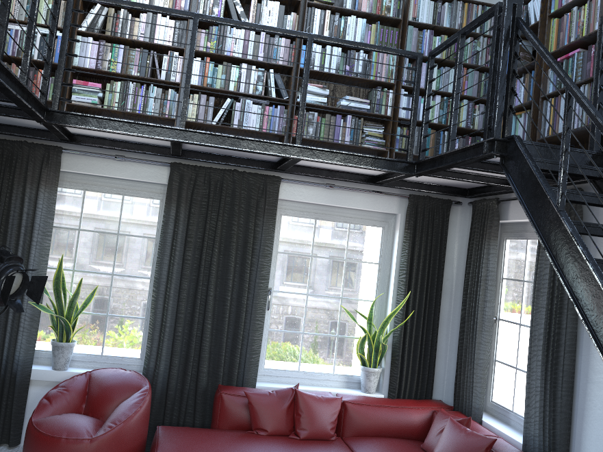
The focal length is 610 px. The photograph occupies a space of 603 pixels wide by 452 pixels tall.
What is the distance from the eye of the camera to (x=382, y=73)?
5.19 m

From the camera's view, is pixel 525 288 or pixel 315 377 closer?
pixel 525 288

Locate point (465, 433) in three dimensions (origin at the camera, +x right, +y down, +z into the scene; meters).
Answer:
(1.13, 1.43, 4.29)

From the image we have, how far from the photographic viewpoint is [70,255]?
5037 mm

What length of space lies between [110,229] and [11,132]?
1100mm

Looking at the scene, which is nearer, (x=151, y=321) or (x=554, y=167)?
(x=554, y=167)

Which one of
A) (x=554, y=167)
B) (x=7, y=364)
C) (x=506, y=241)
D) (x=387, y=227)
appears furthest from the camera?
(x=387, y=227)

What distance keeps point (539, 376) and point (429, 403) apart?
124 cm

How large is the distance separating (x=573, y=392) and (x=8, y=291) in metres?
3.70

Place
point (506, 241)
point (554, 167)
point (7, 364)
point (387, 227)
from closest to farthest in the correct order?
point (554, 167), point (7, 364), point (506, 241), point (387, 227)

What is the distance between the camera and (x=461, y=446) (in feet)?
13.8

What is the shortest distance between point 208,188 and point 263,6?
5.19ft

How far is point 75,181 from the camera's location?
16.5 feet

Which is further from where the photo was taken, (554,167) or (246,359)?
(246,359)

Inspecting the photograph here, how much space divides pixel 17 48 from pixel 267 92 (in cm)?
197

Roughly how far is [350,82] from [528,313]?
240cm

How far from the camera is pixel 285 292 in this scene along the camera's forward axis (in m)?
5.38

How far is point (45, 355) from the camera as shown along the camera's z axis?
4959mm

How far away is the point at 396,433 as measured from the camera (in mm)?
4958

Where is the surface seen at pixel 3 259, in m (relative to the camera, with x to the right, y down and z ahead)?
(-2.01, 0.23, 4.05)

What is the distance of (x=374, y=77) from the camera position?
5.16 meters

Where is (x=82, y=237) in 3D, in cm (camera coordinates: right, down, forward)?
(-184, 10, 506)

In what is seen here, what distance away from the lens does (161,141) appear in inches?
187
